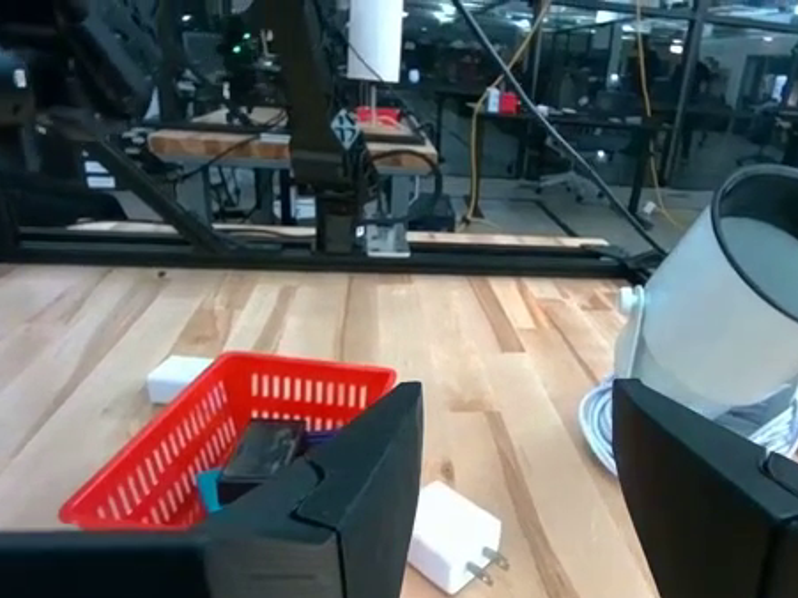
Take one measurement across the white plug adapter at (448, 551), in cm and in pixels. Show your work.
True size ≈ 4.2 cm
Edge pixels: (431, 578), (479, 506)
Apparent size = √((479 − 431)² + (578 − 506)²) = 87 px
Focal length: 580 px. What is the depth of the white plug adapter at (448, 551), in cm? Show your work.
Depth = focal length × true size / apparent size = 580 × 4.2 / 87 = 28.0 cm
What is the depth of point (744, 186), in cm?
32.4
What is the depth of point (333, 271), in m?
0.685
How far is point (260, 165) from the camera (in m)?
1.612
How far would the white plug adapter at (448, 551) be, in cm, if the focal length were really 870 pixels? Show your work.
Depth = focal length × true size / apparent size = 870 × 4.2 / 87 = 42.0 cm
